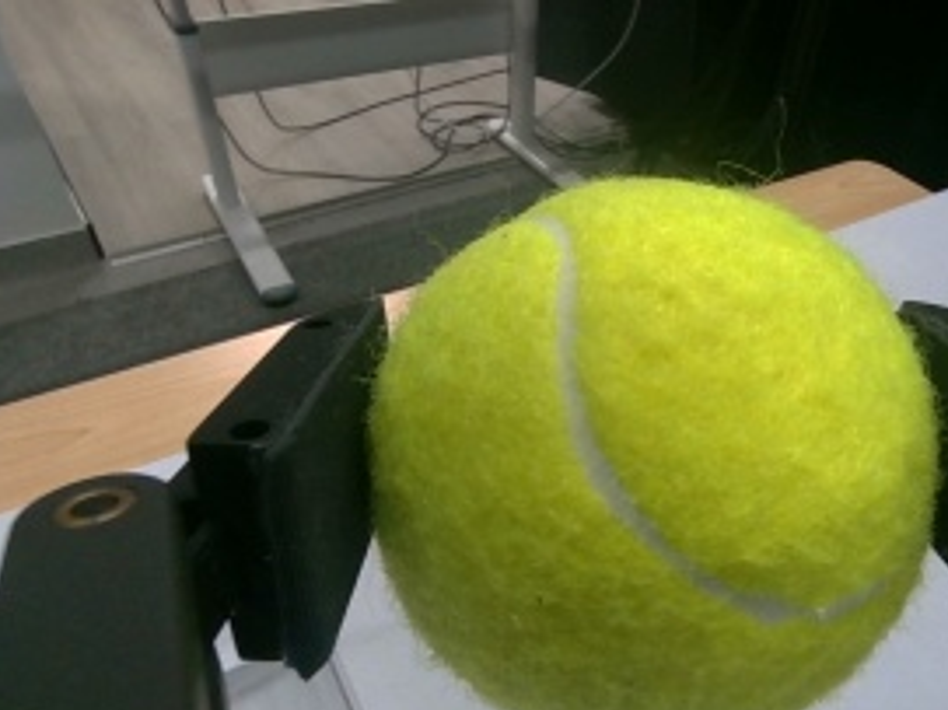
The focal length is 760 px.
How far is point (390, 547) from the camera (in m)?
0.094
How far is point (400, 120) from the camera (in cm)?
220.8
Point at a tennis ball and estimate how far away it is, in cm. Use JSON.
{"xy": [655, 410], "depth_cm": 7.5}
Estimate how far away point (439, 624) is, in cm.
8.9
